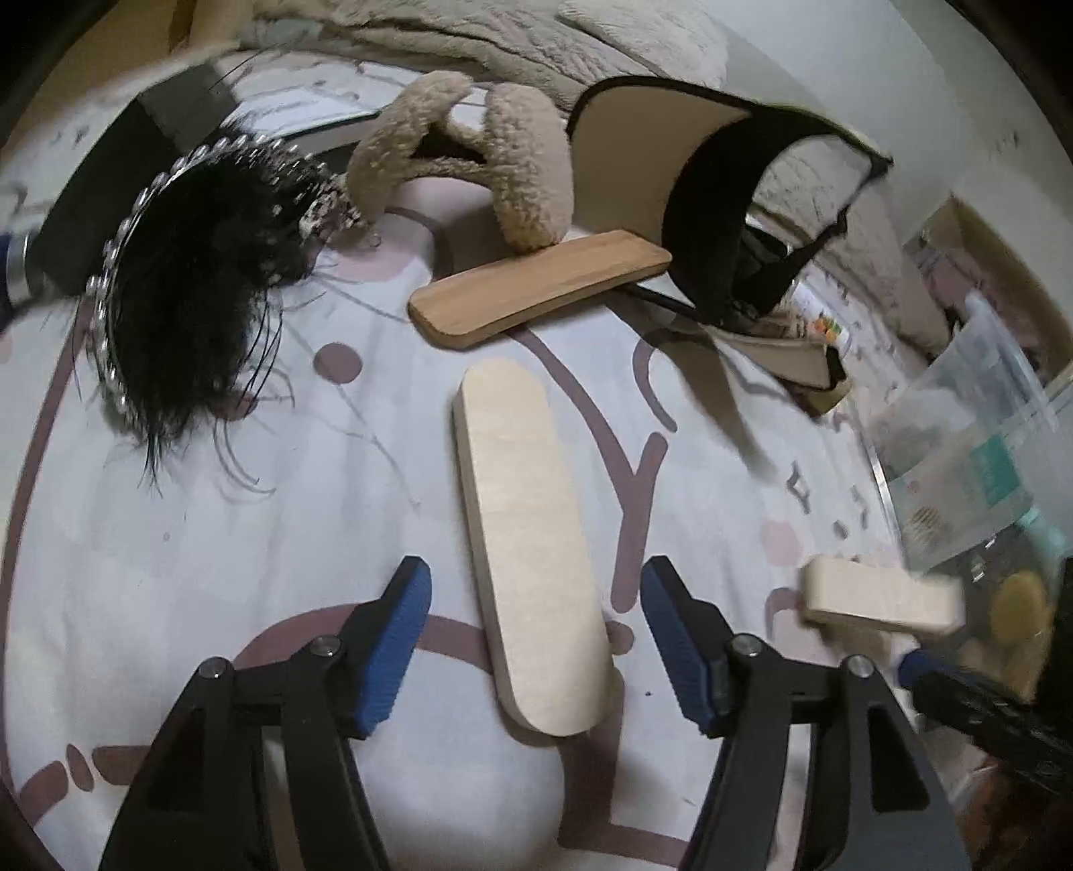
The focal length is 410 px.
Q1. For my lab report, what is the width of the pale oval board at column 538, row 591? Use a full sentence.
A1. The width across the pale oval board at column 538, row 591 works out to 3.6 cm.

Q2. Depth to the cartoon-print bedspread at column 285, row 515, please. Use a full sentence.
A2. Seen from the camera, the cartoon-print bedspread lies at a depth of 10.8 cm.

